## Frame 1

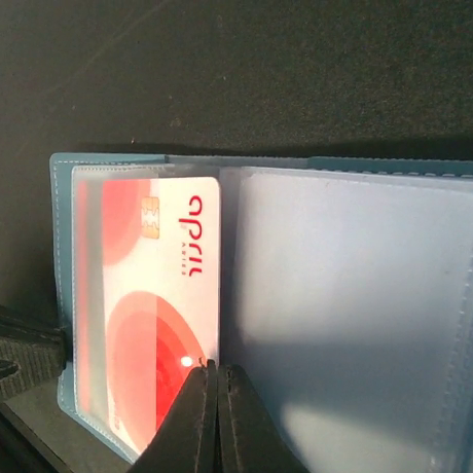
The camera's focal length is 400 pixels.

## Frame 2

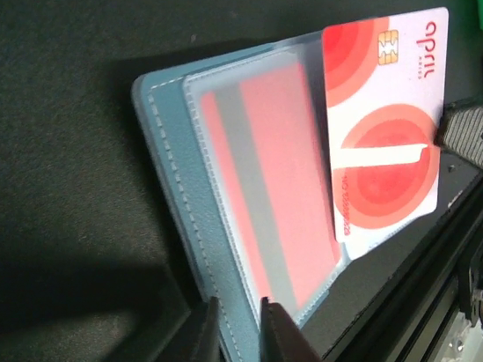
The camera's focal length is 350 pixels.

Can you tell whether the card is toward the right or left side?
right
